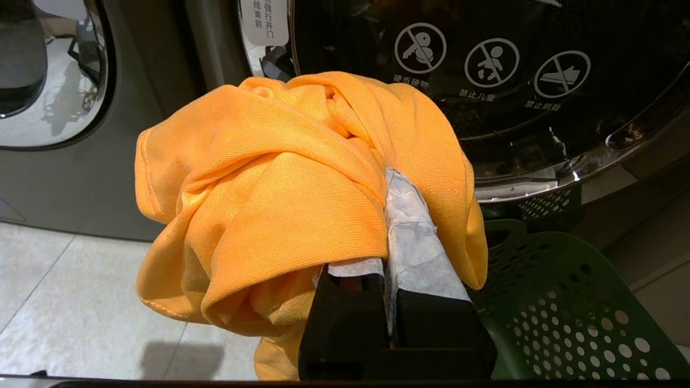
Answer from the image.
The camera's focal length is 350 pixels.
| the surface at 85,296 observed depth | 71.9 cm |
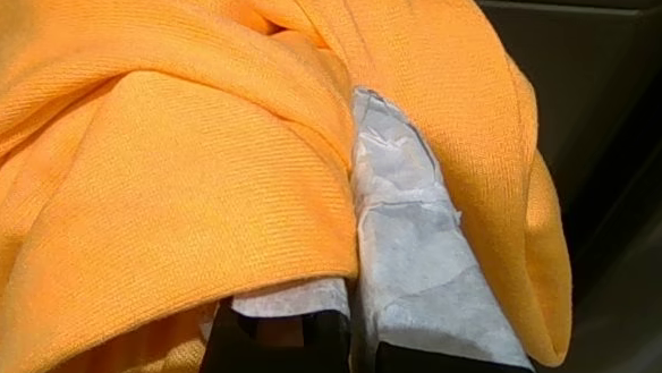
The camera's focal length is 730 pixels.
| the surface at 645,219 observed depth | 43.0 cm |
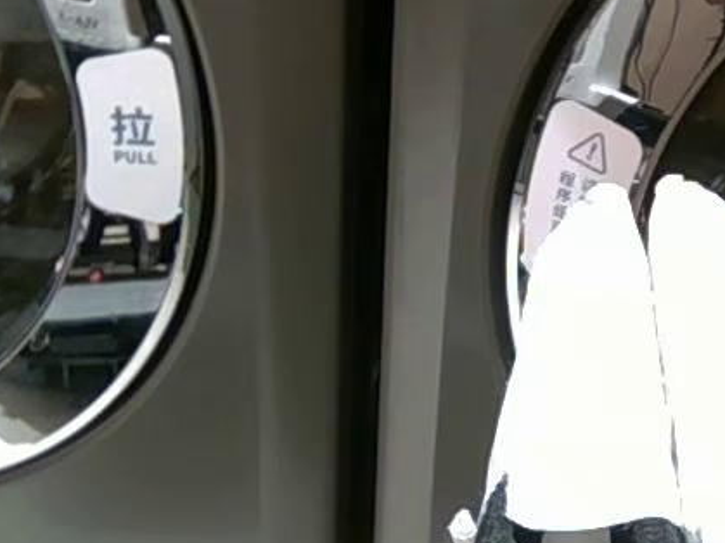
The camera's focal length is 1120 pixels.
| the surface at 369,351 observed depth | 74.4 cm |
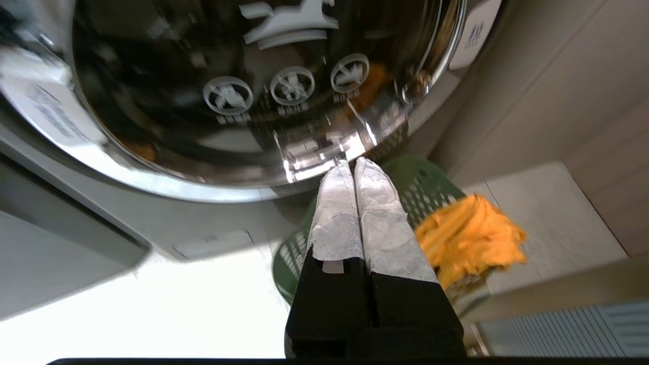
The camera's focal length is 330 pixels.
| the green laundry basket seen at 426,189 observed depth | 70.1 cm |
